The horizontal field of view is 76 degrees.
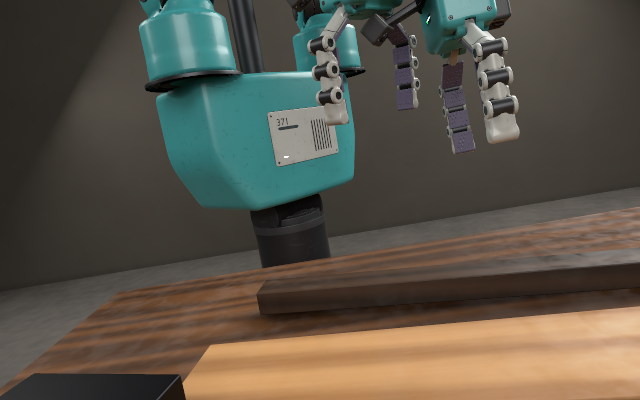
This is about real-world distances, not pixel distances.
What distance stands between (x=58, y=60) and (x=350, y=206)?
1.925 meters

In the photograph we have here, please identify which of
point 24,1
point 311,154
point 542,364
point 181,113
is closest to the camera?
point 542,364

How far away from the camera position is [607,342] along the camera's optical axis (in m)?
0.356

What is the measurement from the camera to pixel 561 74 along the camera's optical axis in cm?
243.1

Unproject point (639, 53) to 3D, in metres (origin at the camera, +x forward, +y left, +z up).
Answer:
(2.415, -1.882, 0.863)

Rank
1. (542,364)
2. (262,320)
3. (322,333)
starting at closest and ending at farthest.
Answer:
1. (542,364)
2. (322,333)
3. (262,320)

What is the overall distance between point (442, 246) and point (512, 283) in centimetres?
25.2

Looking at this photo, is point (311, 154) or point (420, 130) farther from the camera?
point (420, 130)

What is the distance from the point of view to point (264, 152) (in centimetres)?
75.8

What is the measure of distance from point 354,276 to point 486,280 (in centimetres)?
17.2

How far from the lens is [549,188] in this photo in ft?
8.350

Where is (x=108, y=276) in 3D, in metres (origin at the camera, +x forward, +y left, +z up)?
(2.552, 1.316, -0.476)

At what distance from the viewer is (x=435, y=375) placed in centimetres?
35.1

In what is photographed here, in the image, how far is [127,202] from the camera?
2.538 metres

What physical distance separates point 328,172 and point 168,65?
370 mm

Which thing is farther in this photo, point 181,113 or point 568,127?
point 568,127

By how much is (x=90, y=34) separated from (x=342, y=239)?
1895 mm

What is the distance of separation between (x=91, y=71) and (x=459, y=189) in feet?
7.594

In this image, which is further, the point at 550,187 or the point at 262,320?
the point at 550,187

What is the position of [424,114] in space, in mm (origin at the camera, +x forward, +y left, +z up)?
(2464, -628, 514)

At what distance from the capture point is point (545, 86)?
8.012ft

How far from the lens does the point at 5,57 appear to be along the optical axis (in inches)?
94.07

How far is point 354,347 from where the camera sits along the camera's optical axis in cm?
41.7
